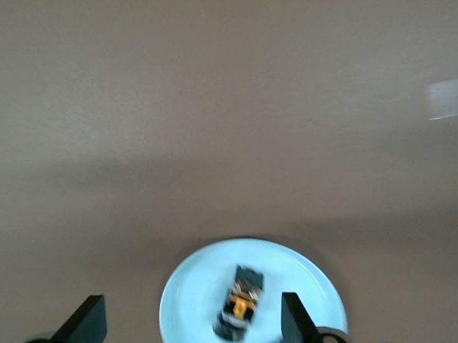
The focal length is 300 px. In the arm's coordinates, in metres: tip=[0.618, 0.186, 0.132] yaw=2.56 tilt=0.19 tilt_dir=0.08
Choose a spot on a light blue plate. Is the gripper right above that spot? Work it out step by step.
Light blue plate: pixel (195, 291)
Where the gripper would land: (224, 221)
Error right in the picture ≈ -0.033 m
Error up in the picture ≈ -0.079 m
Picture right, in the arm's axes = (cos(yaw), sin(yaw)) = (cos(2.56), sin(2.56)) = (-0.836, 0.549)
Picture up, in the arm's axes = (-sin(yaw), cos(yaw)) = (-0.549, -0.836)
Move = error right × picture right + error up × picture up = -0.033 × (-0.836, 0.549) + (-0.079) × (-0.549, -0.836) = (0.071, 0.048) m
Target = tip + move = (0.618, 0.186) + (0.071, 0.048) = (0.689, 0.234) m
Length of the move = √(0.071² + 0.048²) = 0.086 m
Lined up (within 0.02 m)? 0.086 ≥ 0.02, so no
